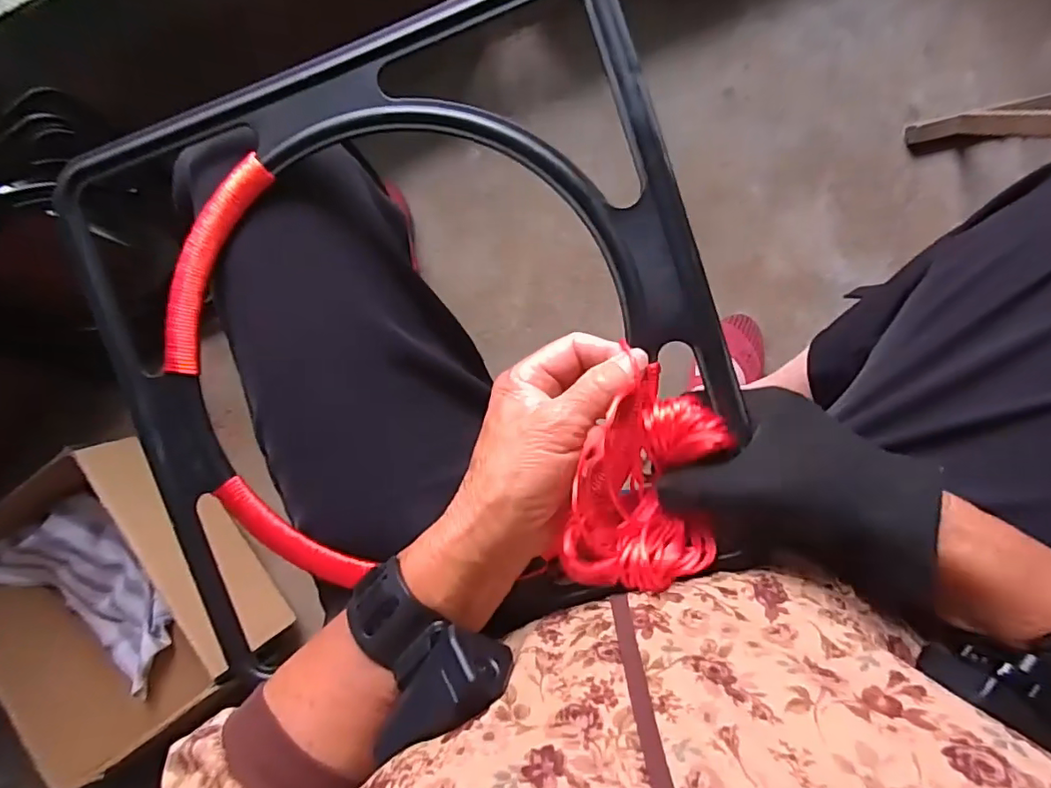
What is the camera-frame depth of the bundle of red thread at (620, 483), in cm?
28.0
